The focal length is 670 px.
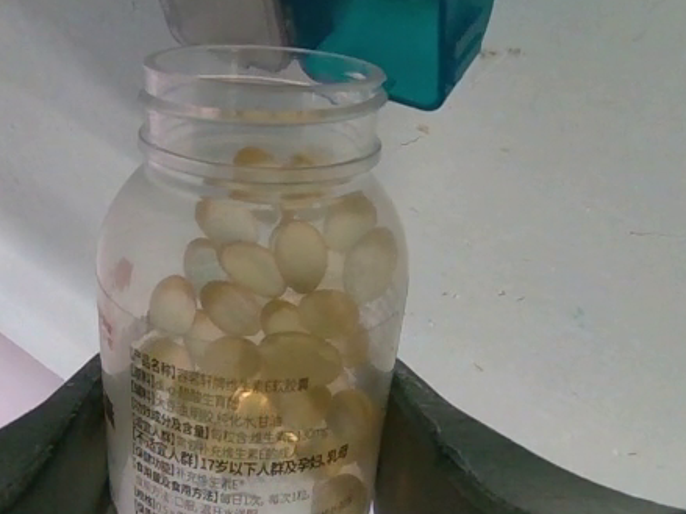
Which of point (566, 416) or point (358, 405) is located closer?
point (358, 405)

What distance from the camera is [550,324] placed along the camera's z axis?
0.172m

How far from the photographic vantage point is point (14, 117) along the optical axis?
26.0 cm

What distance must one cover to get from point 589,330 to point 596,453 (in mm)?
60

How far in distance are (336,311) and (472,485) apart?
2.9cm

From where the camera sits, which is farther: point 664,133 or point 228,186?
point 664,133

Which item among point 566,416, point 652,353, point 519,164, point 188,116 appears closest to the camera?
point 188,116

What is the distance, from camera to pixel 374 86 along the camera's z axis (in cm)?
9.3

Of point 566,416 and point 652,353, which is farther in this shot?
point 566,416

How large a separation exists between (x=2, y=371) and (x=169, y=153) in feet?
2.671

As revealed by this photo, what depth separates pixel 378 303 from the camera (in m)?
0.098

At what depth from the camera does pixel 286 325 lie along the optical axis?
0.090 meters

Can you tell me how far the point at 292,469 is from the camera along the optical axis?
0.097m

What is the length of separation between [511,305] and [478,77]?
0.222 ft

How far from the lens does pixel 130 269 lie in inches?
3.65

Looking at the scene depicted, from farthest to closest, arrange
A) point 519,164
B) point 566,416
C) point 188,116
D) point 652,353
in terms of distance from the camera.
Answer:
1. point 566,416
2. point 652,353
3. point 519,164
4. point 188,116

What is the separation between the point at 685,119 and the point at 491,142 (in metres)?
0.035

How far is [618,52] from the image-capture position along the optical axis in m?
0.111

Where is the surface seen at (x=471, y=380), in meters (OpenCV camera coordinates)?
(0.039, 0.039, 0.216)

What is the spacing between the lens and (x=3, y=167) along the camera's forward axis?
0.314 metres

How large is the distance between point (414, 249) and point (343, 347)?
0.088 metres

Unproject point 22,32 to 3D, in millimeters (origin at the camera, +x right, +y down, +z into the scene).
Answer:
(-103, -72, 206)

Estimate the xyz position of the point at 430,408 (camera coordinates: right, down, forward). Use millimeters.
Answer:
(13, 23, 103)
